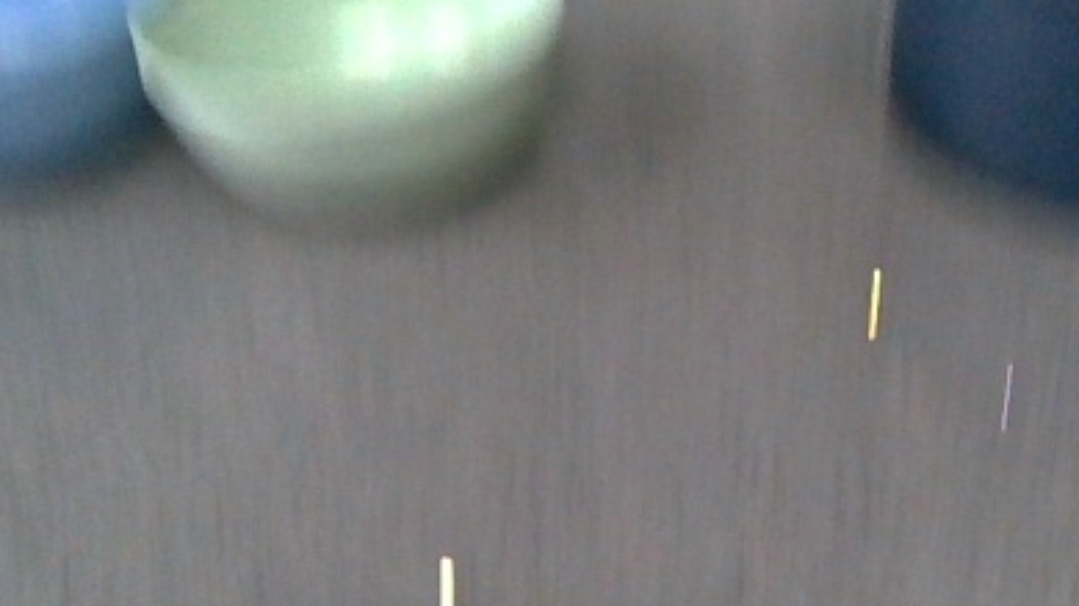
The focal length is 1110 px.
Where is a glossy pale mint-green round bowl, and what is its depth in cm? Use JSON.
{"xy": [349, 42], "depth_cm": 40.2}
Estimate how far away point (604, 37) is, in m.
0.43
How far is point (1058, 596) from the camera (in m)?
0.24
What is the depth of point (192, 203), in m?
0.36
